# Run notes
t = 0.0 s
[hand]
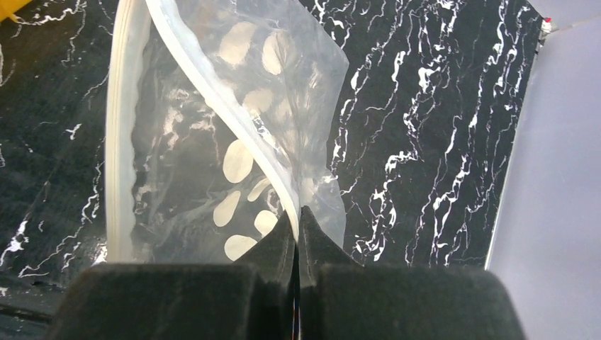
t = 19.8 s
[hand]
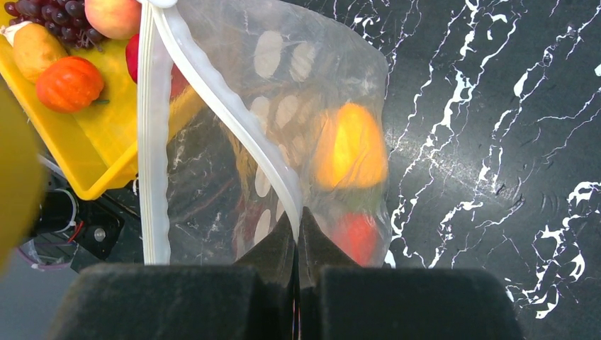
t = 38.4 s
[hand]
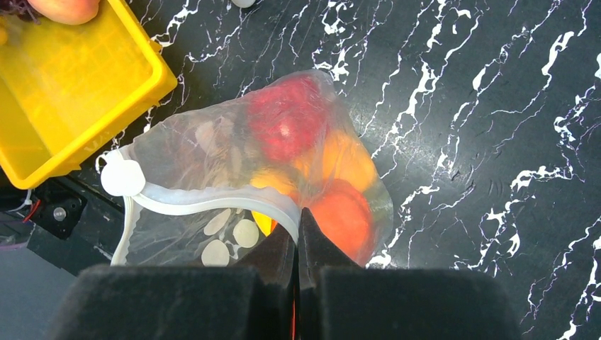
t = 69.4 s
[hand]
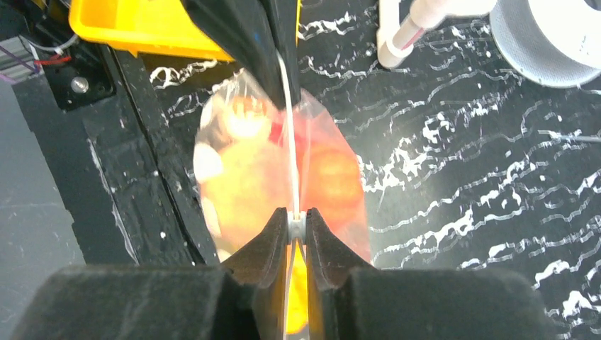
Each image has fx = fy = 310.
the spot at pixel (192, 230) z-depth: 38.6 cm
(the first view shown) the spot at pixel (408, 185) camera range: 44.6 cm
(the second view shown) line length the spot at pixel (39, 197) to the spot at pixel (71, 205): 4.0 cm
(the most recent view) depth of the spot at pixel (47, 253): 36.7 cm
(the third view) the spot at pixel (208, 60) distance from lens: 39.8 cm
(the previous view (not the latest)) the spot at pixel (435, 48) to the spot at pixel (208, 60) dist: 28.0 cm
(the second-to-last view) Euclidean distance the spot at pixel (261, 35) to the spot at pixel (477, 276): 40.3 cm
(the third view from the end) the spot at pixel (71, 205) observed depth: 45.2 cm
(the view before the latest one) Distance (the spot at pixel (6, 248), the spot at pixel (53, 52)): 30.0 cm
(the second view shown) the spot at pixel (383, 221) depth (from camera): 35.3 cm
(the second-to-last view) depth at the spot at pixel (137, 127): 41.9 cm
